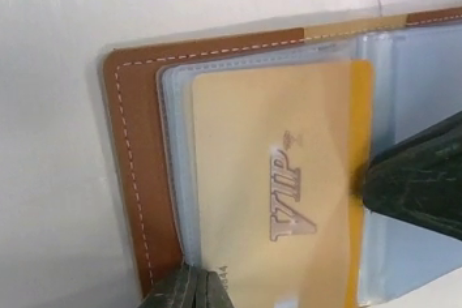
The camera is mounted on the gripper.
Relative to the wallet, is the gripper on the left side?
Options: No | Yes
No
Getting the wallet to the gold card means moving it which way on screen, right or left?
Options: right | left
right
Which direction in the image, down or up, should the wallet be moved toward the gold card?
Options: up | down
down
